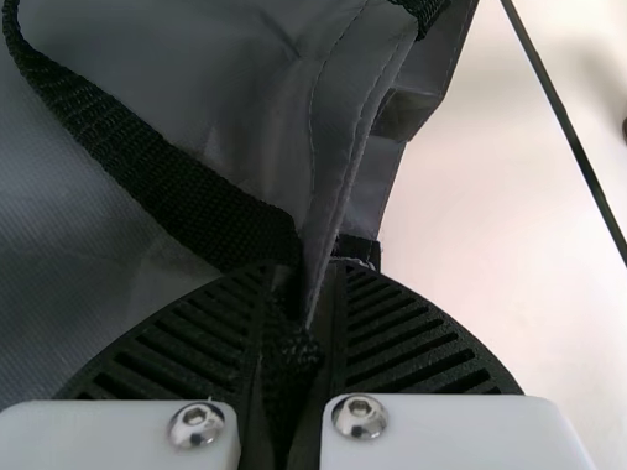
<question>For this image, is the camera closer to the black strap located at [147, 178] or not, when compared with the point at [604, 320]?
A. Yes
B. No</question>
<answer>A</answer>
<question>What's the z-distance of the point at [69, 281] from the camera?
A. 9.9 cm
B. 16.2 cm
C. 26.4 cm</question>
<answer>B</answer>
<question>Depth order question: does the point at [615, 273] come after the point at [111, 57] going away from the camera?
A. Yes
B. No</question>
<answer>A</answer>
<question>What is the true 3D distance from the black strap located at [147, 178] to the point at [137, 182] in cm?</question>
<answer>0.4 cm</answer>
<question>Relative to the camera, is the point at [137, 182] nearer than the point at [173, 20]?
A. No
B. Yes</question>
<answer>B</answer>
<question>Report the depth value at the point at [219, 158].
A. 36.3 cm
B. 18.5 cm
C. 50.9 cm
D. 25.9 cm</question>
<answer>B</answer>
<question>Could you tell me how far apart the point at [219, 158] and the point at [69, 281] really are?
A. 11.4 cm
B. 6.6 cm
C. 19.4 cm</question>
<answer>B</answer>
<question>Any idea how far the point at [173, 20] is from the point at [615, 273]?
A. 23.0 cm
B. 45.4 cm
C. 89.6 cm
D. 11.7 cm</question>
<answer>B</answer>
